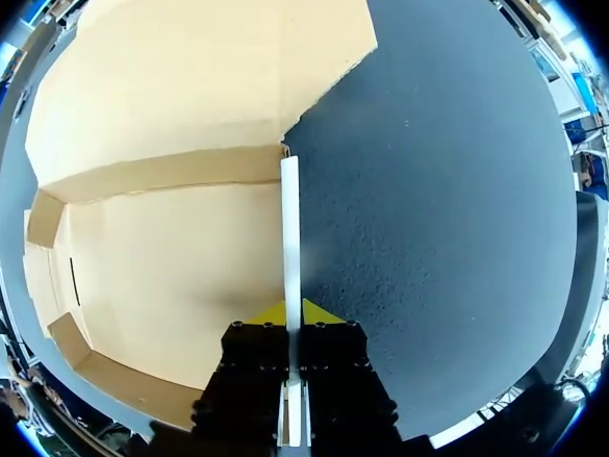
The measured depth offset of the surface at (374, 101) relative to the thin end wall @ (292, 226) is 3.9 cm.
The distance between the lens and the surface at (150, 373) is 11.1 cm.
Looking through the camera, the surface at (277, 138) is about 10.9 cm away.
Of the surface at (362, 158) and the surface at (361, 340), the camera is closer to the surface at (361, 340).
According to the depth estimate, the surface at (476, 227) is 11.5 cm from the camera.
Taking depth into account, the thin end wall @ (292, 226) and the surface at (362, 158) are 6.5 cm apart.
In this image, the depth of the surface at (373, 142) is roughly 11.1 cm.
